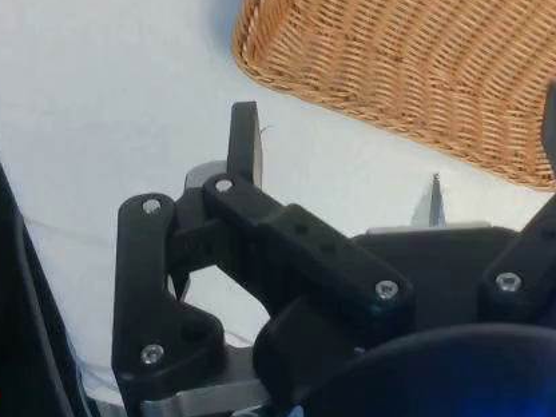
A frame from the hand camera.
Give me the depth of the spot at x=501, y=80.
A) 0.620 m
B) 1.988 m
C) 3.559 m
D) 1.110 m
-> A
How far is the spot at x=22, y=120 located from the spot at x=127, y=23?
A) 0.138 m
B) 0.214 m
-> A
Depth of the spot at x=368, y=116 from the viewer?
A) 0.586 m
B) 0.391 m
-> A
